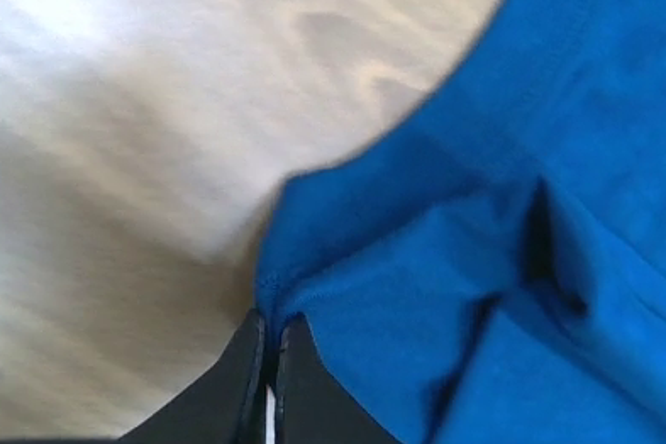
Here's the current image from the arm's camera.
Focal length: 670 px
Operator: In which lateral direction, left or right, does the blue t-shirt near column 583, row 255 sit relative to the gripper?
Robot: right
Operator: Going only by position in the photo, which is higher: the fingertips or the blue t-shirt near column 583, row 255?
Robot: the blue t-shirt near column 583, row 255
